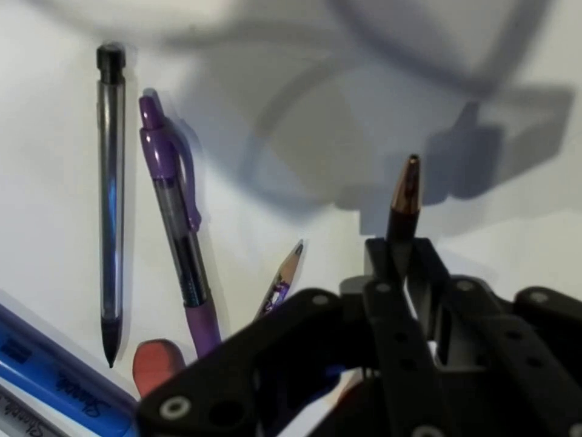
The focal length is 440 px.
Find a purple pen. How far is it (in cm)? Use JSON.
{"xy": [174, 224], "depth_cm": 17.6}
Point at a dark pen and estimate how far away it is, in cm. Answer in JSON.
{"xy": [406, 207], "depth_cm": 15.5}
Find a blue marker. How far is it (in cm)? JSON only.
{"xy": [37, 363], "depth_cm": 19.5}
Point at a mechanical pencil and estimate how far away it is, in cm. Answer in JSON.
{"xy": [112, 200], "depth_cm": 17.2}
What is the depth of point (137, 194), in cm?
17.7
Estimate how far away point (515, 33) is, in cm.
16.2
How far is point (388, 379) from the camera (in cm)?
8.3
